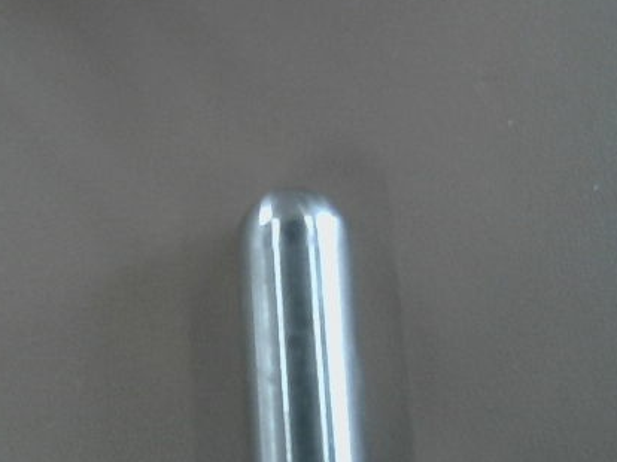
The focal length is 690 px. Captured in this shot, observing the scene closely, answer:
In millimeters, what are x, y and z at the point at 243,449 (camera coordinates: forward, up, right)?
(156, -49, -15)

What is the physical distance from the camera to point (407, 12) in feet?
0.531

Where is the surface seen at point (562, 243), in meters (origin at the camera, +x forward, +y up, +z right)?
(0.158, -0.003, 0.057)

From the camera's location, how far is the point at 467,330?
15.7 centimetres

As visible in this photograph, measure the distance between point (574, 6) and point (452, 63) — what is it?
0.102 feet

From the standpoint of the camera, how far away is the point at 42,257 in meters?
0.160

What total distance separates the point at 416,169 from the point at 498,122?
21mm

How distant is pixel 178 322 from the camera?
158mm

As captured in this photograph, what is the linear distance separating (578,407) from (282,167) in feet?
0.280

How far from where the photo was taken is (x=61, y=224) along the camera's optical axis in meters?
0.161

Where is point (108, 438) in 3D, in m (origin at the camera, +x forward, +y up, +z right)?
(0.157, -0.047, -0.046)

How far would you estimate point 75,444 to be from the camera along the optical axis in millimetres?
157

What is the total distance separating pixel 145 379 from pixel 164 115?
61mm

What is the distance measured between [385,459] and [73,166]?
98 millimetres

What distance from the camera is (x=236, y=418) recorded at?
157 millimetres

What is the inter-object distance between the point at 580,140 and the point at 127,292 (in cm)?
10.9

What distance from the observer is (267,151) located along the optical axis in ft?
0.527

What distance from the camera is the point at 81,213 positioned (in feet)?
0.527
